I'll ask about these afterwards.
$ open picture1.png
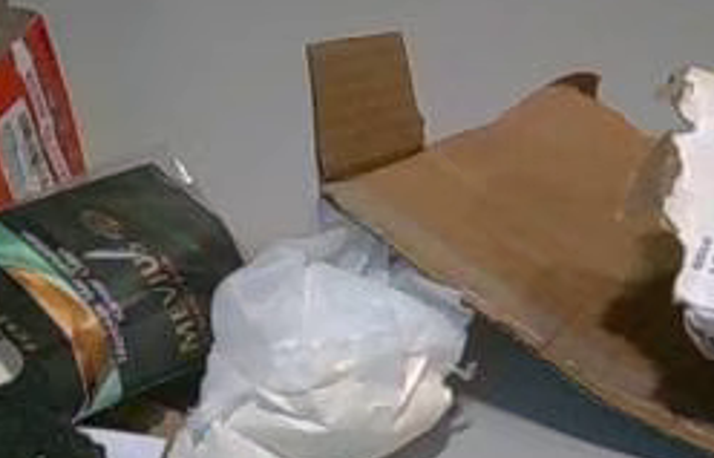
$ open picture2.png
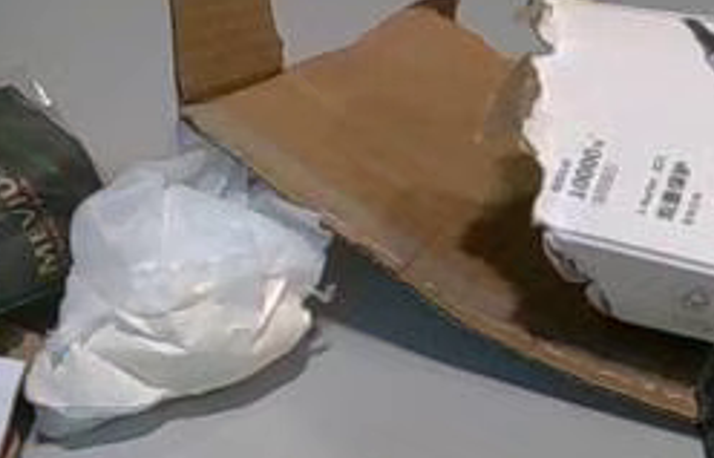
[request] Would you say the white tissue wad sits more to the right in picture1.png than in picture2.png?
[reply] Yes
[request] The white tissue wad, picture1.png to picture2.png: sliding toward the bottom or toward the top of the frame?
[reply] Toward the top
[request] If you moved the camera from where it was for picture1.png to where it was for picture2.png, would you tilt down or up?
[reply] Down
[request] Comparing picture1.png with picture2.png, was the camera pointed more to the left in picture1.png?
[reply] Yes
